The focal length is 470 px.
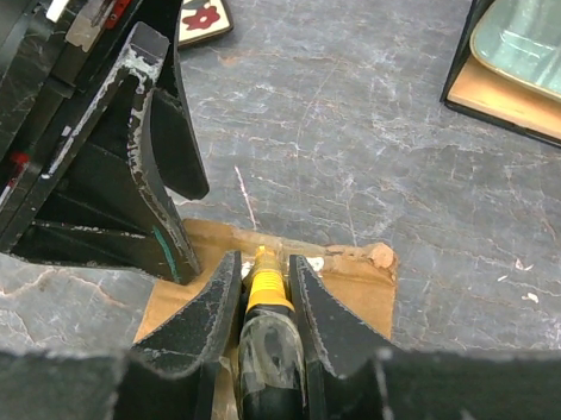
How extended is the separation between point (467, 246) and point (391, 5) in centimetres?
29.2

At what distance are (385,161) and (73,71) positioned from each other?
0.986 feet

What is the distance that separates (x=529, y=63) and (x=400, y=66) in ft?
0.37

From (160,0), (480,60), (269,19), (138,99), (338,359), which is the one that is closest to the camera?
(338,359)

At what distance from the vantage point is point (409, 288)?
346 mm

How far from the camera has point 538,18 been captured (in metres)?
0.43

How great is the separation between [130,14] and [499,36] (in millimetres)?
384

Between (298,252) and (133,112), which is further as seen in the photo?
(298,252)

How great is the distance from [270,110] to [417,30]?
0.593 ft

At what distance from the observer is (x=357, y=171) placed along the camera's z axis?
1.311 feet

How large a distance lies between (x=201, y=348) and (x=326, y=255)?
140mm

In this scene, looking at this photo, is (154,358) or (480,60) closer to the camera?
(154,358)

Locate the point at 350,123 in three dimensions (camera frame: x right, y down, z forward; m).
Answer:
(0.064, -0.080, 0.427)

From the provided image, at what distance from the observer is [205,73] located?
0.47 meters

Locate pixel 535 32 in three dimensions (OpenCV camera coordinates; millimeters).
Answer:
(234, -163, 424)

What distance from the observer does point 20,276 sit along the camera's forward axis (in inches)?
14.82

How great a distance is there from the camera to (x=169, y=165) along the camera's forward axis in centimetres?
23.8

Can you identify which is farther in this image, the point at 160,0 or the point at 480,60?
the point at 480,60

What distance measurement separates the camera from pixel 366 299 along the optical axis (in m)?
0.20

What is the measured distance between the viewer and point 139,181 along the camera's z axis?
159 mm

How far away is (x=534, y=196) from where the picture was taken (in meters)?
0.37

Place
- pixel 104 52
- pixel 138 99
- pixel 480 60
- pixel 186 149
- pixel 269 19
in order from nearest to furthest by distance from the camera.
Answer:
pixel 138 99
pixel 104 52
pixel 186 149
pixel 480 60
pixel 269 19

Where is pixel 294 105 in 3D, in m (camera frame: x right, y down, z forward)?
(0.013, -0.100, 0.443)
